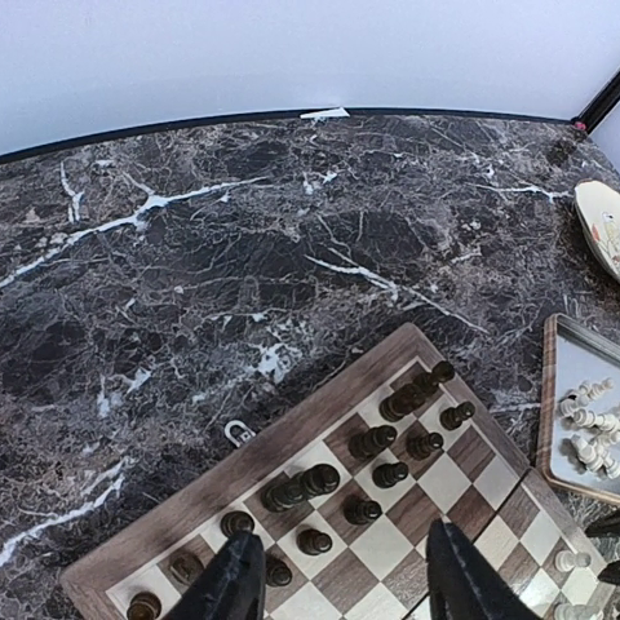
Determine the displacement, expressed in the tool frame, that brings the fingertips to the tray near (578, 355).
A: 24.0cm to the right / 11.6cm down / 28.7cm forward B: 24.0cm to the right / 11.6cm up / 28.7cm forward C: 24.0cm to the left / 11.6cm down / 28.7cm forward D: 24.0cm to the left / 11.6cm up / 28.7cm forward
A
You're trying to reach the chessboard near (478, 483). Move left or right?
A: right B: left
A
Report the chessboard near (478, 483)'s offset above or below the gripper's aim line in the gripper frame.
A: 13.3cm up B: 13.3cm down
B
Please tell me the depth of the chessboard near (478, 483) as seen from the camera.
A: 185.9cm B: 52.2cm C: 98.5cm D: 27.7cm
D
